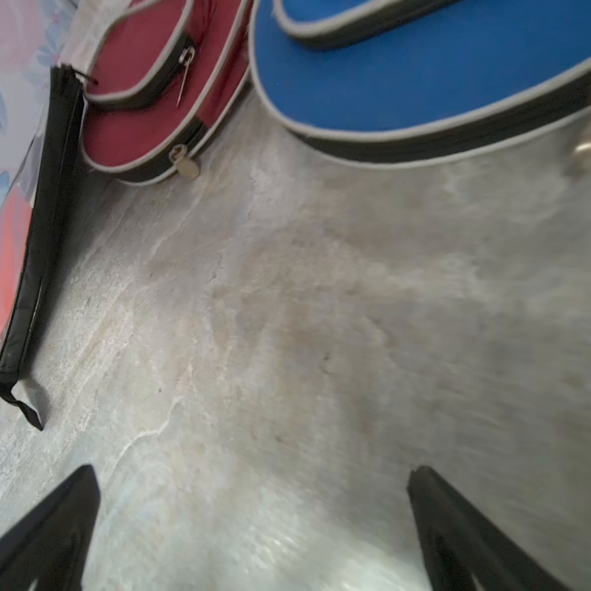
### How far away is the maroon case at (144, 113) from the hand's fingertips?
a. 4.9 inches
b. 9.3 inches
b. 9.3 inches

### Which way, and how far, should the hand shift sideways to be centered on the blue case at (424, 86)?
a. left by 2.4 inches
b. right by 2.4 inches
b. right by 2.4 inches

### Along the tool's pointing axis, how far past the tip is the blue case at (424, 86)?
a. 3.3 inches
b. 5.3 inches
a. 3.3 inches

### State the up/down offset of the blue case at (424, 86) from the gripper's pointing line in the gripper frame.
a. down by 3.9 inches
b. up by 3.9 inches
b. up by 3.9 inches

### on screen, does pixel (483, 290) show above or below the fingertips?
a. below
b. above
b. above

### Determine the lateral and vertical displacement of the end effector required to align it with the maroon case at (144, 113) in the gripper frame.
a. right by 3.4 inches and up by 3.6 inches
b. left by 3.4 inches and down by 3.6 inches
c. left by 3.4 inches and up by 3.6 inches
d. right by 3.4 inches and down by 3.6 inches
c. left by 3.4 inches and up by 3.6 inches

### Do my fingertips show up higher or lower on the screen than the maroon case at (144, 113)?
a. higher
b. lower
b. lower

